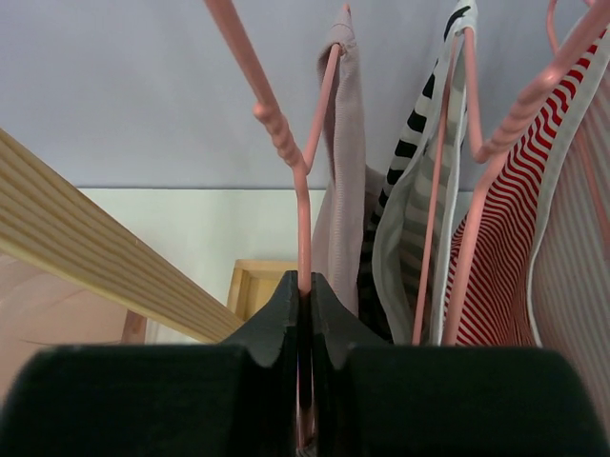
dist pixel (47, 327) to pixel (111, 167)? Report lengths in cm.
29.0 cm
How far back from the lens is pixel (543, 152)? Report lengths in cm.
25.3 cm
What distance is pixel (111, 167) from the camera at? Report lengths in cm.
66.0 cm
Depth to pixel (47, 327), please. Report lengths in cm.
61.2 cm
